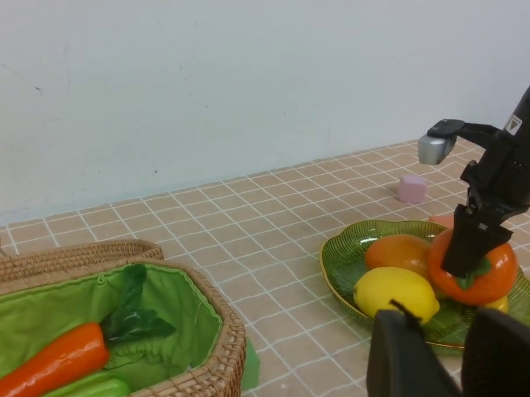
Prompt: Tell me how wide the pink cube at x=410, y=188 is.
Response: 5 centimetres

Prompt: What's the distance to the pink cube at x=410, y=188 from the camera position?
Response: 87 centimetres

